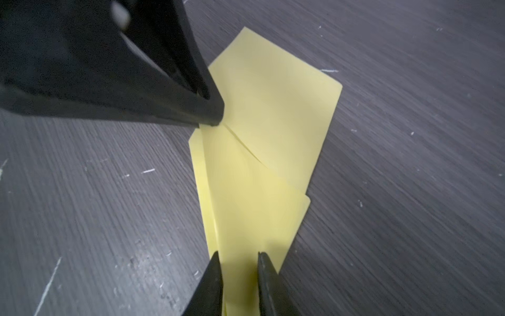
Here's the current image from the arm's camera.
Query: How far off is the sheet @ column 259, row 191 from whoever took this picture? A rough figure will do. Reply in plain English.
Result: Roughly 12 centimetres.
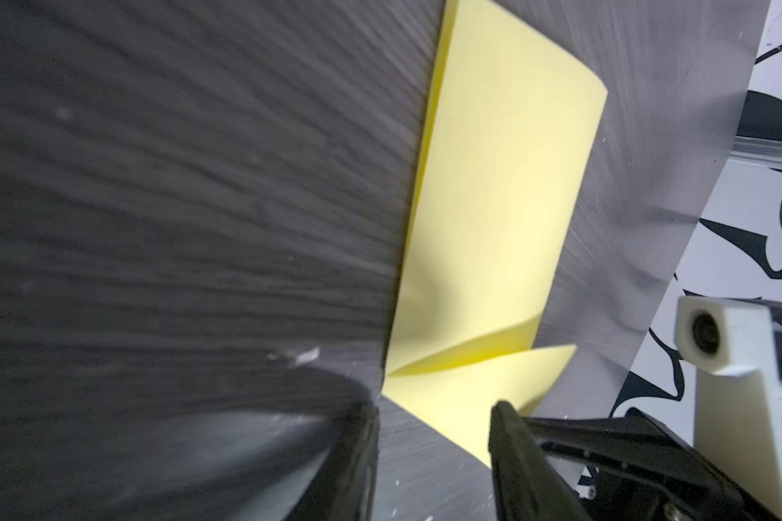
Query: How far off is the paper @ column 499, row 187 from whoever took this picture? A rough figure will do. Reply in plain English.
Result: Roughly 10 centimetres.
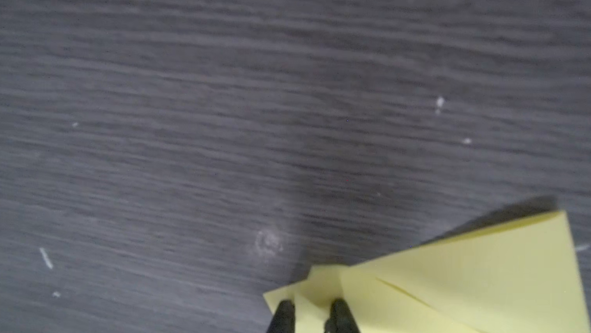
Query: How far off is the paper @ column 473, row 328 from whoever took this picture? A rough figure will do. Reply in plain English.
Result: Roughly 9 centimetres.
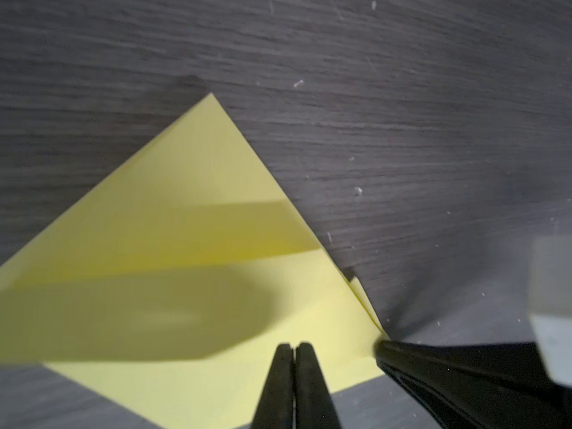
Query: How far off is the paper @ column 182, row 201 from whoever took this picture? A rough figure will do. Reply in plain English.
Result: Roughly 10 centimetres.
